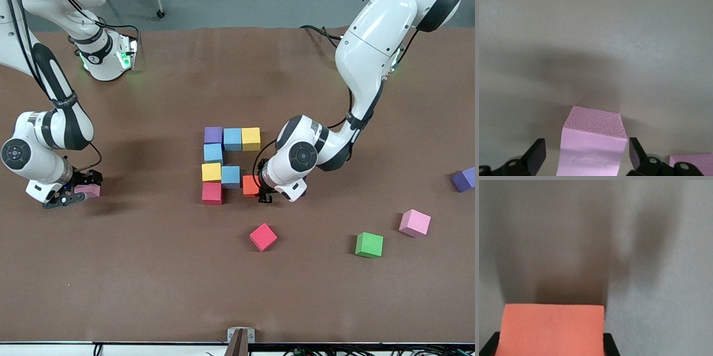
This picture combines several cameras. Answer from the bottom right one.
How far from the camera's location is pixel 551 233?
15.1 centimetres

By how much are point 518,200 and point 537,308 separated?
2.53 inches

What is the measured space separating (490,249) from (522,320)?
0.049m

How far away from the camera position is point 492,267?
16.3 centimetres

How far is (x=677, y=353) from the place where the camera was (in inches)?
7.30

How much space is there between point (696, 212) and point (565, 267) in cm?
8.0

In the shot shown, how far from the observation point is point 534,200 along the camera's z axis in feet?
0.469

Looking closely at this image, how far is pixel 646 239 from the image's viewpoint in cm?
15.1

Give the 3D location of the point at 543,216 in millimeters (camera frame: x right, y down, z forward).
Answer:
(-30, -29, 147)

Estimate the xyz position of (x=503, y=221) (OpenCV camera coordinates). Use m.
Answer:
(-0.055, -0.027, 0.149)

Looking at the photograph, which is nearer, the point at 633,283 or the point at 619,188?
the point at 619,188

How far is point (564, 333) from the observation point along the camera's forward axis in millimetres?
142

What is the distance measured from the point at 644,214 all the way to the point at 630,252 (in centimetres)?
2.3

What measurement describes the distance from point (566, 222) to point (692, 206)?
0.068 meters

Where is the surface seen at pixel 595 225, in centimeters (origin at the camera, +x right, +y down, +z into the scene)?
(-0.1, -2.4, 14.9)

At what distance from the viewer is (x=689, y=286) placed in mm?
163

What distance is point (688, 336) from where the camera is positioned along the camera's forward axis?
0.588 feet

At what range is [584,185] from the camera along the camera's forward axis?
139 millimetres

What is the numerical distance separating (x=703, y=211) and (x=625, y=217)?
40 mm

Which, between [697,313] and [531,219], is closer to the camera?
[531,219]

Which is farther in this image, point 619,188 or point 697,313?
point 697,313
